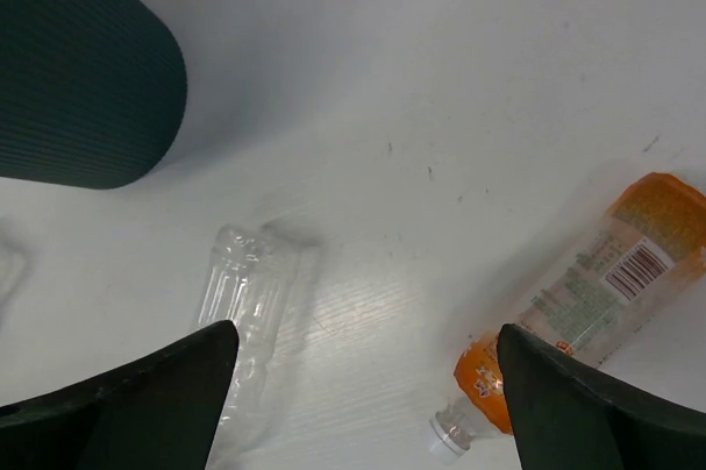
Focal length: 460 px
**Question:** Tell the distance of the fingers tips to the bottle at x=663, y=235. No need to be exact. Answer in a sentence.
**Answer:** Right now, the bottle at x=663, y=235 is 189 millimetres from the gripper tips.

